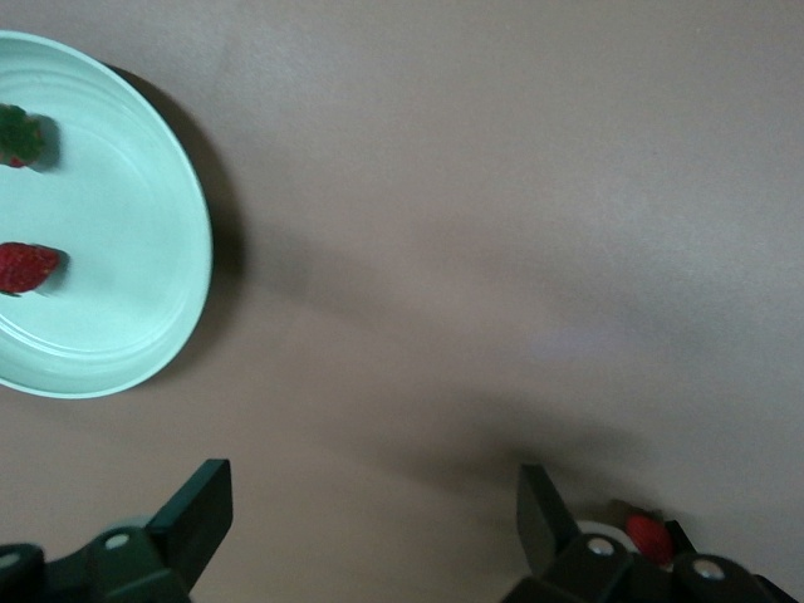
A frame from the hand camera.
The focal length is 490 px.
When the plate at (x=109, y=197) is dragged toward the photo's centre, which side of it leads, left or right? Right.
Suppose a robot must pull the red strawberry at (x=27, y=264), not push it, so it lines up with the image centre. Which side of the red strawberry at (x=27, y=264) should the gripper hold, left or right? Right.
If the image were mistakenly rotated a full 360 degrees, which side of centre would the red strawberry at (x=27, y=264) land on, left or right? Left.
